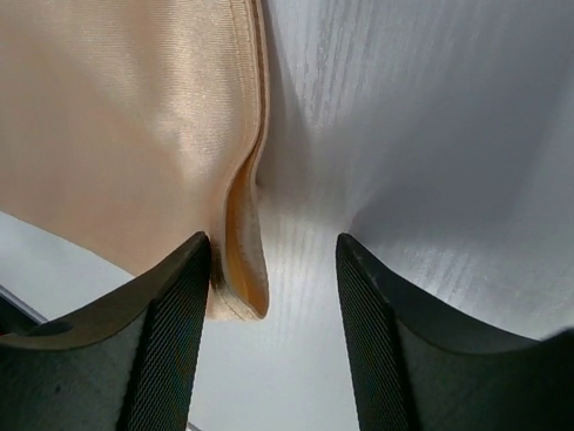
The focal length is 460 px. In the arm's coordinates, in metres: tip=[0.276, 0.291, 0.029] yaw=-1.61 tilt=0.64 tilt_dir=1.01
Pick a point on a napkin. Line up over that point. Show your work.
Napkin: at (79, 81)
Spot straight below the gripper: (291, 220)
Gap right in the picture ≈ -0.089 m
Gap up in the picture ≈ 0.035 m
Picture right, in the arm's axes = (cos(yaw), sin(yaw)) = (cos(-1.61), sin(-1.61)) = (-0.039, -0.999)
Picture up, in the arm's axes = (-sin(yaw), cos(yaw)) = (0.999, -0.039)
Move = gap right * picture right + gap up * picture up = -0.089 * (-0.039, -0.999) + 0.035 * (0.999, -0.039) = (0.038, 0.088) m
New position = tip + move = (0.276, 0.291) + (0.038, 0.088) = (0.314, 0.379) m
Length of the move = sqrt(0.038^2 + 0.088^2) = 0.096 m
Lined up already (within 0.02 m)? 0.096 >= 0.02, so no
